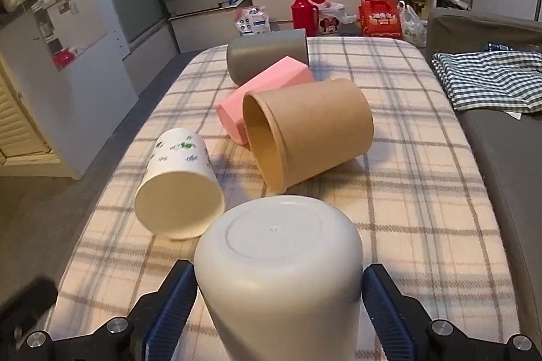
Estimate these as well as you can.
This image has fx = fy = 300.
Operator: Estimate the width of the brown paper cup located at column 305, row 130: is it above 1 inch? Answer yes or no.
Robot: yes
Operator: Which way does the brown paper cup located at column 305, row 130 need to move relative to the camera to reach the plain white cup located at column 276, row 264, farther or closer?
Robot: closer
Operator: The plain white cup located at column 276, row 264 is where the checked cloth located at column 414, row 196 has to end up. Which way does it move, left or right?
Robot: left
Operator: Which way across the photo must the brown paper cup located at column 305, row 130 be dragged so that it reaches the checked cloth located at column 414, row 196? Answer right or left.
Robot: right
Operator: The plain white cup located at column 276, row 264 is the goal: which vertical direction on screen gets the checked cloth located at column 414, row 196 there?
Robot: down
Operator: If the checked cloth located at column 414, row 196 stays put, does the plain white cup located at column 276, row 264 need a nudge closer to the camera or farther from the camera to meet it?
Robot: farther
